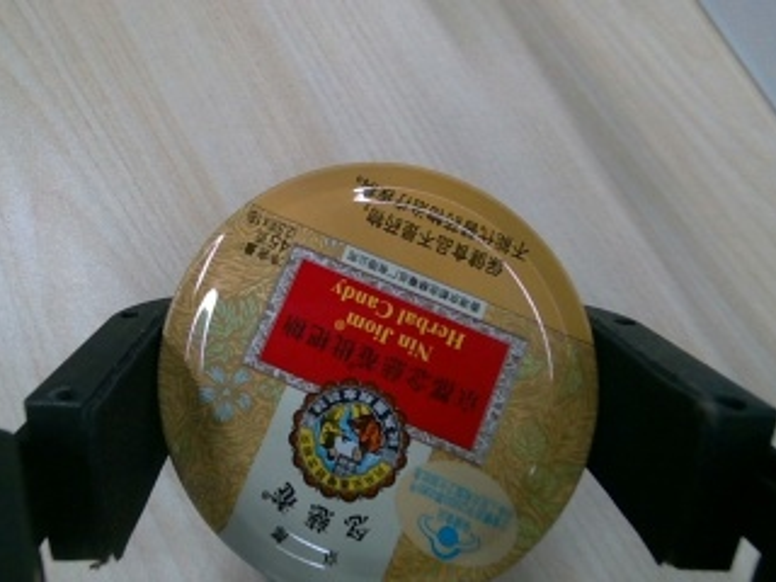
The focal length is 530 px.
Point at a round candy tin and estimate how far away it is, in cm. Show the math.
Location: (377, 394)
Opposite edges: (161, 372), (595, 372)
Size in the image = 595 − 161 = 434 px
Physical size ≈ 6.6 cm
Depth = focal length × physical size ÷ size in the image = 530 × 6.6 ÷ 434 = 8.1 cm
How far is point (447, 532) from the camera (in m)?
0.076
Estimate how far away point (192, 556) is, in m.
0.113
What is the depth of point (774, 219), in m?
0.127
